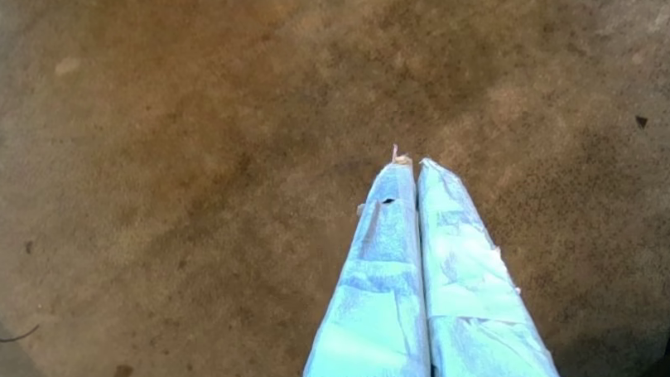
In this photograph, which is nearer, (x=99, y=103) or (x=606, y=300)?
(x=606, y=300)

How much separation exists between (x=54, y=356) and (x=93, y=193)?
0.185m

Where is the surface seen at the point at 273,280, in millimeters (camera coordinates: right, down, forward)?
(-65, 100, 579)

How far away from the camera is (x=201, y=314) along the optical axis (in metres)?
0.584

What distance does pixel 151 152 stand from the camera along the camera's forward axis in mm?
597

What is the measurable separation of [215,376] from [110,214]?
21.1cm

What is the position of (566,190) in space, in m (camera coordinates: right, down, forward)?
(0.248, 0.003, 0.559)

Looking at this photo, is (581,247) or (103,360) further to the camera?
(103,360)

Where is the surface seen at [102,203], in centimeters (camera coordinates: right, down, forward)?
(-25.4, 1.7, 59.9)

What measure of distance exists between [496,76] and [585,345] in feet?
0.996

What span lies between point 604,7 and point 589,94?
0.096m

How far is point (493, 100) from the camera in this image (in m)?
0.569

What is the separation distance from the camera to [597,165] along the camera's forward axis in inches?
21.96

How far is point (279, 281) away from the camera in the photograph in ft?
1.899

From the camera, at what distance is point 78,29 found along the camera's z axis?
61.0 centimetres

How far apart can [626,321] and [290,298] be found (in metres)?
0.361

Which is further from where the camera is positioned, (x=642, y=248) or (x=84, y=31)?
(x=84, y=31)

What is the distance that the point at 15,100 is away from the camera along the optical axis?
612mm

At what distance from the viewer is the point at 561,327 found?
1.817ft

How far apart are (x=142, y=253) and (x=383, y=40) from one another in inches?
13.77

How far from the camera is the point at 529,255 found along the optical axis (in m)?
0.560
